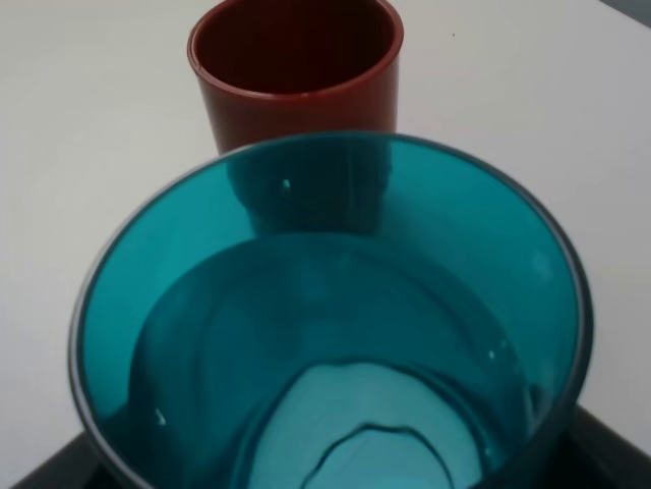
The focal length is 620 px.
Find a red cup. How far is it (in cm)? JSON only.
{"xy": [283, 66], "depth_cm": 29.4}
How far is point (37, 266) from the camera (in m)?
0.299
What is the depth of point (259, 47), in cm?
28.1
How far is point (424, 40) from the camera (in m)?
0.383
